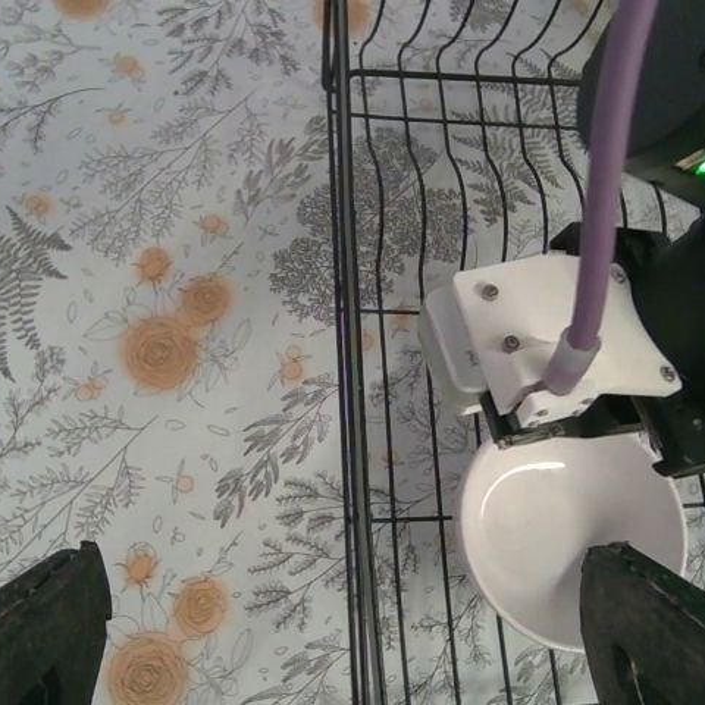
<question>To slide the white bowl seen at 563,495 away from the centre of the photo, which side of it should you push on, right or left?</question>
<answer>left</answer>
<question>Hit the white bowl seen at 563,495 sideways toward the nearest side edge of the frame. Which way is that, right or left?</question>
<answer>right</answer>
